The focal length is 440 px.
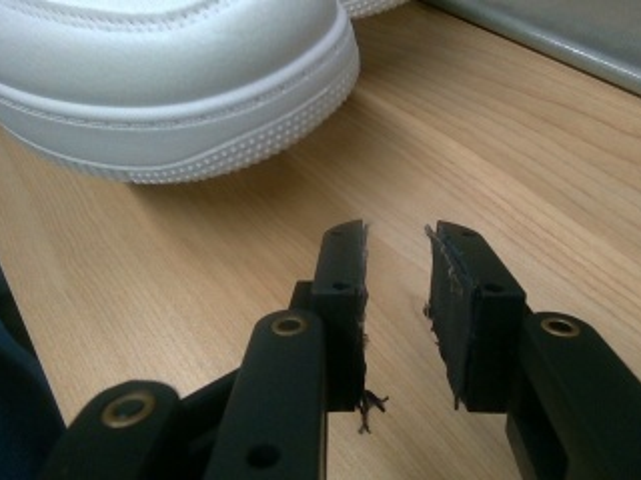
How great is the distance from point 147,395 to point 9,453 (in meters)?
0.208

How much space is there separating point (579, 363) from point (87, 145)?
0.156 meters

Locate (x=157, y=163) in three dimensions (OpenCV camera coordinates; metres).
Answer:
(-0.055, -0.026, 0.153)

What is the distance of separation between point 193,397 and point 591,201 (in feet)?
0.568

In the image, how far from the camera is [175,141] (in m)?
0.145

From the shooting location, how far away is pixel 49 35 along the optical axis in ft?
0.421

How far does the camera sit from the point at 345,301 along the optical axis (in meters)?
0.078

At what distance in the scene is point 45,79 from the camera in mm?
137

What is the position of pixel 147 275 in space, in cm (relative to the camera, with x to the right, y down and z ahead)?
(-7.8, 1.6, 20.2)

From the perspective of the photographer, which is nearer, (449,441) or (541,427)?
(541,427)

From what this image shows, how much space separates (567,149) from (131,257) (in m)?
0.208

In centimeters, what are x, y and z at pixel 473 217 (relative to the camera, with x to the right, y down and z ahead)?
(6.6, -1.0, 18.1)

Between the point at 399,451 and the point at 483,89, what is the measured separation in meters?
0.181

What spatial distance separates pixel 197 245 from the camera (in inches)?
8.14

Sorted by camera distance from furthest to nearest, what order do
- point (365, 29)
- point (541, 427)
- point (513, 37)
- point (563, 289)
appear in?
point (365, 29) → point (513, 37) → point (563, 289) → point (541, 427)

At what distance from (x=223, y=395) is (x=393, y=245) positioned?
0.123 metres

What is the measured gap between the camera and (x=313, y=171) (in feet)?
0.711

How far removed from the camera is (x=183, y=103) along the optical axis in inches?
5.39

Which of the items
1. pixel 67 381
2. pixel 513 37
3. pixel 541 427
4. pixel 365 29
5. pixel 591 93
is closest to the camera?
pixel 541 427

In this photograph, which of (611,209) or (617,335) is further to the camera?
(611,209)

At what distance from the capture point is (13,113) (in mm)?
153

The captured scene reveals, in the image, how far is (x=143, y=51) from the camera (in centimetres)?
12.7

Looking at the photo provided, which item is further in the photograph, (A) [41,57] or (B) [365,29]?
(B) [365,29]
